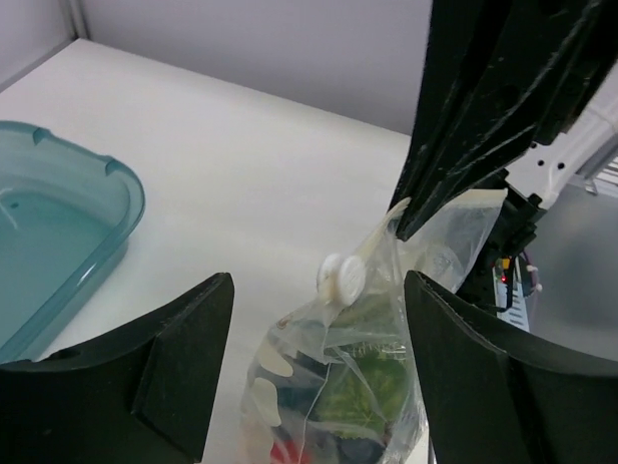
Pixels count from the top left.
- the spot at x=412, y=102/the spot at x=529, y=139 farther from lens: The spot at x=412, y=102
